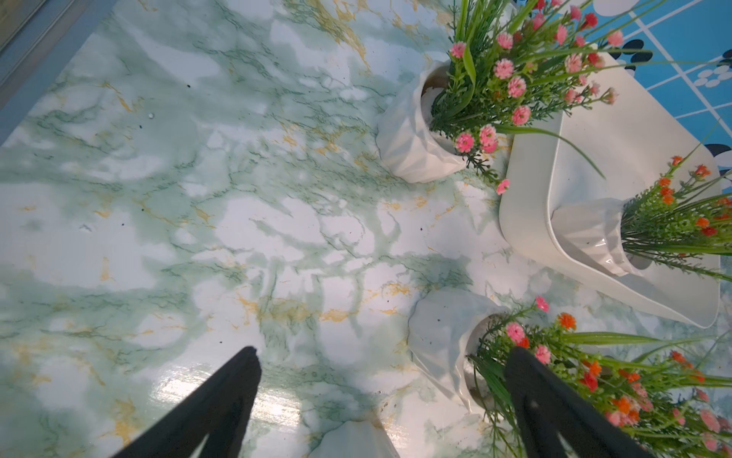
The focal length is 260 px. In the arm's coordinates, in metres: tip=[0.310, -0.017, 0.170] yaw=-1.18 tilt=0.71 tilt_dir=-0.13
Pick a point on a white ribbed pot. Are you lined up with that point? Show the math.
White ribbed pot: pixel (585, 224)
Spot straight below the gripper: (311, 294)
Gap right in the image ~ 0.300 m
Gap up in the image ~ 0.066 m
Image right, in the arm's axes = (cos(yaw), sin(yaw)) = (cos(-1.18), sin(-1.18)) = (0.381, -0.925)
Image up, in the arm's axes = (-sin(yaw), cos(yaw)) = (0.925, 0.381)
Move = gap right * image right + gap up * image up = 0.300 * (0.381, -0.925) + 0.066 * (0.925, 0.381) = (0.175, -0.252) m
New position = tip + move = (0.310, -0.017) + (0.175, -0.252) = (0.485, -0.269) m
Distance to move = sqrt(0.175**2 + (-0.252)**2) = 0.307 m
Lined up (within 0.02 m)? 0.307 >= 0.02, so no
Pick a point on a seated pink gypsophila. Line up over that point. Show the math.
Seated pink gypsophila: pixel (463, 142)
Spot straight below the gripper: (311, 294)
Gap right in the image ~ 0.062 m
Gap up in the image ~ 0.097 m
Image right, in the arm's axes = (cos(yaw), sin(yaw)) = (cos(-1.18), sin(-1.18)) = (0.381, -0.925)
Image up, in the arm's axes = (-sin(yaw), cos(yaw)) = (0.925, 0.381)
Move = gap right * image right + gap up * image up = 0.062 * (0.381, -0.925) + 0.097 * (0.925, 0.381) = (0.113, -0.020) m
New position = tip + move = (0.310, -0.017) + (0.113, -0.020) = (0.423, -0.037) m
Distance to move = sqrt(0.113**2 + (-0.020)**2) = 0.115 m
Already lined up (within 0.02 m)? 0.115 >= 0.02, so no
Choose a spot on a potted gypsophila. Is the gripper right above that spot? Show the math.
Potted gypsophila: pixel (453, 105)
Spot straight below the gripper: (311, 294)
Gap right in the image ~ 0.080 m
Gap up in the image ~ 0.137 m
Image right, in the arm's axes = (cos(yaw), sin(yaw)) = (cos(-1.18), sin(-1.18)) = (0.381, -0.925)
Image up, in the arm's axes = (-sin(yaw), cos(yaw)) = (0.925, 0.381)
Move = gap right * image right + gap up * image up = 0.080 * (0.381, -0.925) + 0.137 * (0.925, 0.381) = (0.157, -0.022) m
New position = tip + move = (0.310, -0.017) + (0.157, -0.022) = (0.467, -0.039) m
Distance to move = sqrt(0.157**2 + (-0.022)**2) = 0.159 m
Lined up (within 0.02 m)? 0.159 >= 0.02, so no
